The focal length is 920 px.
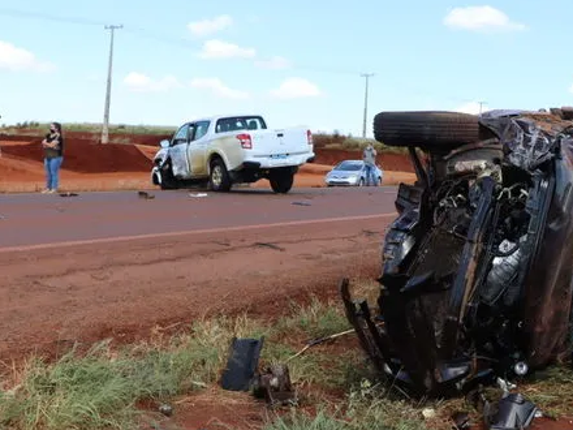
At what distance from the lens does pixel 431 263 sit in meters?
5.62

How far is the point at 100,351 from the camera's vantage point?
6.14 metres

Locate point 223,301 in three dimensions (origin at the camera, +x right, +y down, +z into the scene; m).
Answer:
(-0.56, 0.76, 8.08)

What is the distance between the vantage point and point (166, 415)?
5053 millimetres

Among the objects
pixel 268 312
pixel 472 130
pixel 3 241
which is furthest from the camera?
pixel 3 241

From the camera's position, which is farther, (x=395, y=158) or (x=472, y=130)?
(x=395, y=158)

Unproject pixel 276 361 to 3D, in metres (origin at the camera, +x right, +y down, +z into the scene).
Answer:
(-0.07, 0.96, 6.03)

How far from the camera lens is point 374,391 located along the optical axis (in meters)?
5.33

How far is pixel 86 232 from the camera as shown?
39.0 feet

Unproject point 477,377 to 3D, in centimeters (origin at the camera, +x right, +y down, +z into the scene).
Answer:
(109, 93, 532)

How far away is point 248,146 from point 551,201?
16.2m

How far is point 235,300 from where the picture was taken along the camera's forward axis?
817cm

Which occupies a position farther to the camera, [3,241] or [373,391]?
[3,241]

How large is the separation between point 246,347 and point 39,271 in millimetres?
3619

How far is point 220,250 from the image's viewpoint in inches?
427

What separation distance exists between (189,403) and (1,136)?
67757mm

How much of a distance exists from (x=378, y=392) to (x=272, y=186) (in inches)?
671

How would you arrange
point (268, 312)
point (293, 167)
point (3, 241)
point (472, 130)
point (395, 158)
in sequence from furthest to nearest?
1. point (395, 158)
2. point (293, 167)
3. point (3, 241)
4. point (268, 312)
5. point (472, 130)

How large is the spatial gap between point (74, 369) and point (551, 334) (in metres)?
2.79

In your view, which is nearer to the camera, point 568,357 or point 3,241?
point 568,357

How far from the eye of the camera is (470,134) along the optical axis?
5823 mm

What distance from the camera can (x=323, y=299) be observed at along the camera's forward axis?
8.63 metres

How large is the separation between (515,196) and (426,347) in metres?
1.21
